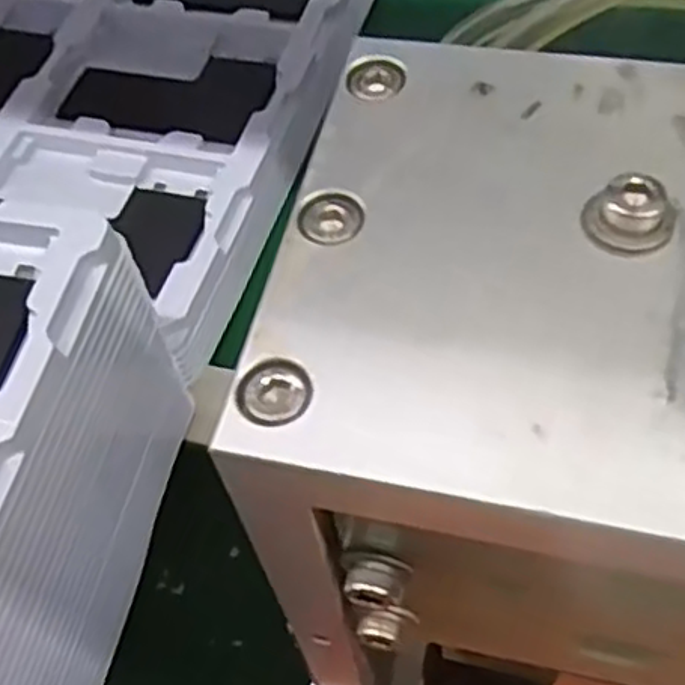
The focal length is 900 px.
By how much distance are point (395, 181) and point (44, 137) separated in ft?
1.24

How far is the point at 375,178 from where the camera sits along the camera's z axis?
0.435 feet

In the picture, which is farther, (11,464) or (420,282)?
(11,464)

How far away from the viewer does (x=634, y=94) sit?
13.9 centimetres

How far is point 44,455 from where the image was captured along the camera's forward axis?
26.8cm

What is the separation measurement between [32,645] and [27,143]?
273 millimetres

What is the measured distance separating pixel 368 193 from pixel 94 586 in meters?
0.23

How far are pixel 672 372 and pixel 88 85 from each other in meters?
0.43

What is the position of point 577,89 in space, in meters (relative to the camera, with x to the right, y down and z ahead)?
(0.036, -0.039, 0.140)

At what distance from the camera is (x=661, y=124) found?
0.14 m

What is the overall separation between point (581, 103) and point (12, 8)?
1.577 feet

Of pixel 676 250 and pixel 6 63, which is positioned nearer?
pixel 676 250

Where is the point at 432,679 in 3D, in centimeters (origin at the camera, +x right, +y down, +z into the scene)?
(2.2, 8.3, 21.9)

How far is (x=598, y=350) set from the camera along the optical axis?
11.5 centimetres

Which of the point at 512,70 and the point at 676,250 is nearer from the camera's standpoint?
the point at 676,250

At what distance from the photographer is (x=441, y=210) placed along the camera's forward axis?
129mm

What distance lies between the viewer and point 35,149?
1.505 feet

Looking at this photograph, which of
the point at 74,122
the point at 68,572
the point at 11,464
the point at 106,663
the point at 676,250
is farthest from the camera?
the point at 74,122

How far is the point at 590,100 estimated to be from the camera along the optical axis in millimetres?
139

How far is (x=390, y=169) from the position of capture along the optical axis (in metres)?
0.13

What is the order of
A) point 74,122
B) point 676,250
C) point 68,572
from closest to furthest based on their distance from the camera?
point 676,250, point 68,572, point 74,122

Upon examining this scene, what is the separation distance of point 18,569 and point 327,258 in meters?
0.18

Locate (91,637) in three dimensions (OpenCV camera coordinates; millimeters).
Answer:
(-91, 107, 321)
